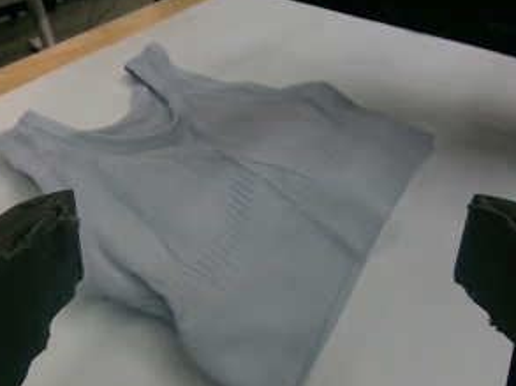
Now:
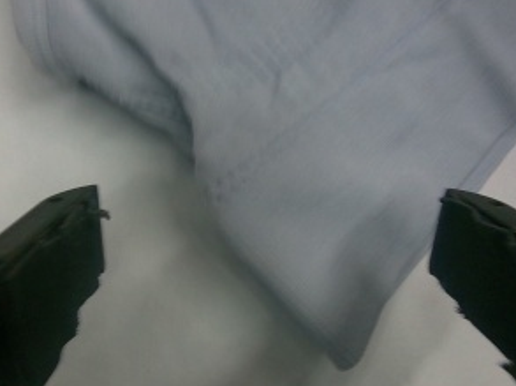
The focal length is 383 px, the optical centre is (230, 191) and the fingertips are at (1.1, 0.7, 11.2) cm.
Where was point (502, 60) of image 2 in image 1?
[336, 228]
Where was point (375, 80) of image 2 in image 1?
[267, 257]
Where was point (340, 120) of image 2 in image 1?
[252, 286]
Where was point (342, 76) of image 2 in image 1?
[248, 263]
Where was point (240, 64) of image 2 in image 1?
[191, 272]
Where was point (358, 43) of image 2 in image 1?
[253, 239]
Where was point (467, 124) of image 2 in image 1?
[328, 267]
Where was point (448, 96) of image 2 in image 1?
[311, 254]
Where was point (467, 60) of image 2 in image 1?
[319, 232]
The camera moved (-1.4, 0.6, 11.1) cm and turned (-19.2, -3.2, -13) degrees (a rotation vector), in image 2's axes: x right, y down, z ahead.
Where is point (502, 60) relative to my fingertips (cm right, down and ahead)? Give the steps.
Same point in image 1: (336, 228)
Lens distortion: small
With the camera's turn undone = (336, 228) rotated by (19.2, 3.2, 13) degrees = (364, 125)
Shift in x = 364 - 502 = -138 px
Pixels from centre = 364 - 230 = 134 px
Depth = (focal length * move right - pixels from centre * move ahead) / shift = (383 * (-1.4) - 134 * 11.1) / (-138) = (-536.2 - 1487.4) / (-138) = -2023.6 / (-138) = 14.7 cm
Right of the camera ≈ 10.6 cm
Down from the camera ≈ -5.1 cm
From the fingertips = (right, down, depth) - fingertips = (10.6, -5.1, 14.7) - (1.1, 0.7, 11.2) = (9.5, -5.8, 3.5) cm
Would closing now pinch that exact spot? no
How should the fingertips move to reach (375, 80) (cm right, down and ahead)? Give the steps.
Same point in image 1: (267, 257)
Lens distortion: small
With the camera's turn undone = (267, 257) rotated by (19.2, 3.2, 13) degrees = (287, 138)
Shift in x = 287 - 375 = -88 px
Pixels from centre = 287 - 230 = 57 px
Depth = (focal length * move right - pixels from centre * move ahead) / shift = (383 * (-1.4) - 57 * 11.1) / (-88) = (-536.2 - 632.7) / (-88) = -1168.9 / (-88) = 13.3 cm
Right of the camera = (x - centre x) * depth / focal length = (375 - 230) * 13.3 / 383 = 5.0 cm
Down from the camera = (y - centre y) * depth / focal length = (80 - 191) * 13.3 / 383 = -3.9 cm
From the fingertips = (right, down, depth) - fingertips = (5.0, -3.9, 13.3) - (1.1, 0.7, 11.2) = (3.9, -4.6, 2.1) cm
Would closing now pinch that exact spot? no
